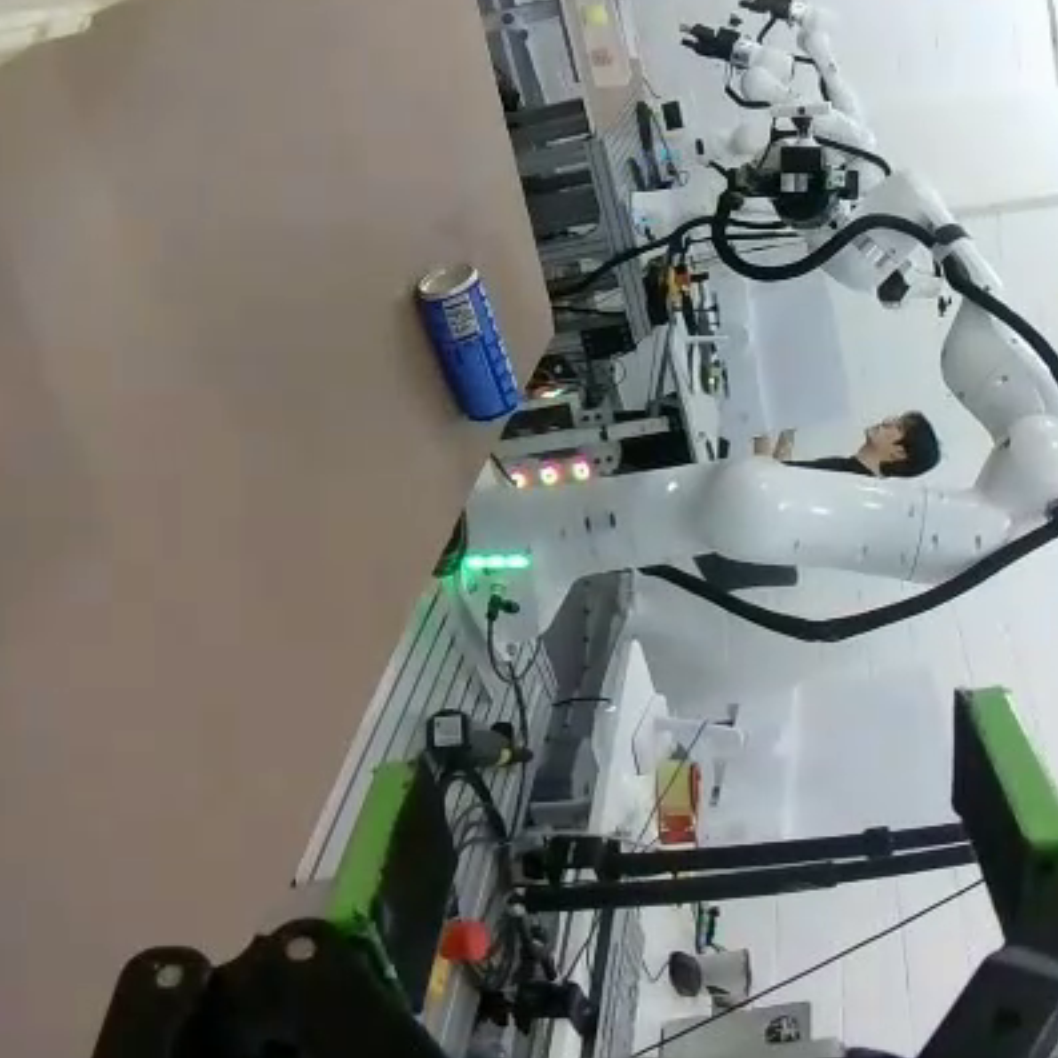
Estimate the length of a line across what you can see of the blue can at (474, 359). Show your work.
Physical span ≈ 13.8 cm
Opposite edges: (440, 266), (495, 417)
Span in pixels = √((495 − 440)² + (417 − 266)²) = 161 px
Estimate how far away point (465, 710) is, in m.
0.99
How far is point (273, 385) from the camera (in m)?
0.53
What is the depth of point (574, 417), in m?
2.75
